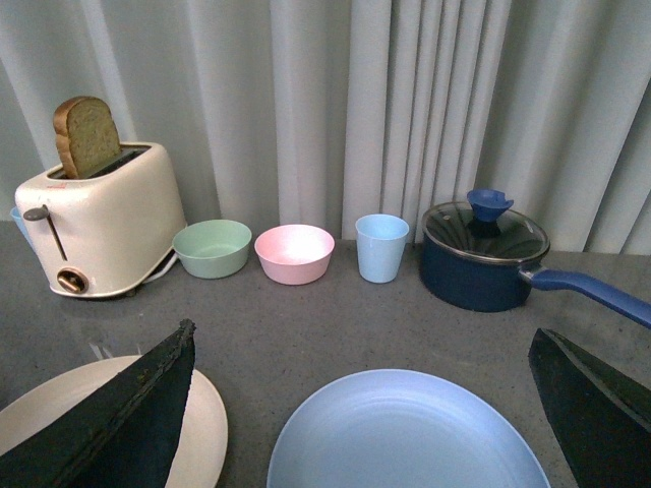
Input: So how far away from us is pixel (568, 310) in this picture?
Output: 54.2 centimeters
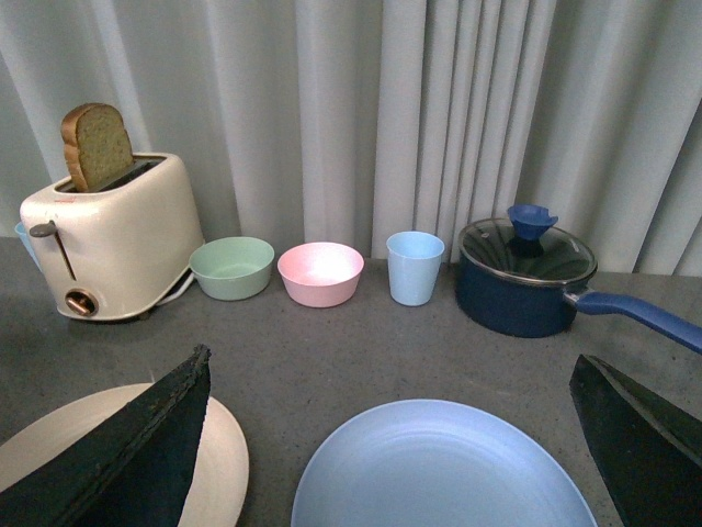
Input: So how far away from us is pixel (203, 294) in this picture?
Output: 60.8 centimeters
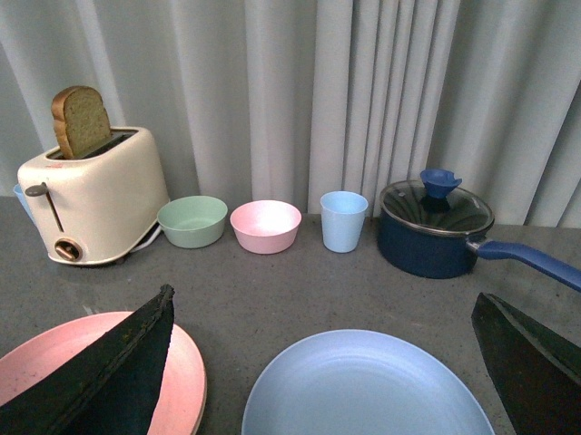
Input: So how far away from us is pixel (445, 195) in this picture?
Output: 53.3 centimeters
